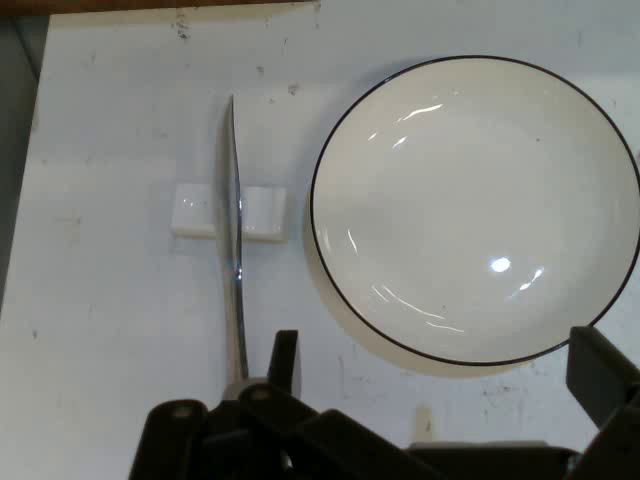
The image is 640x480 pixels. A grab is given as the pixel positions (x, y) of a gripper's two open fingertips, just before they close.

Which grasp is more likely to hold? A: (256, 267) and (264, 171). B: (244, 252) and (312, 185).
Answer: A

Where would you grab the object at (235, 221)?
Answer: [[221, 278], [245, 146]]

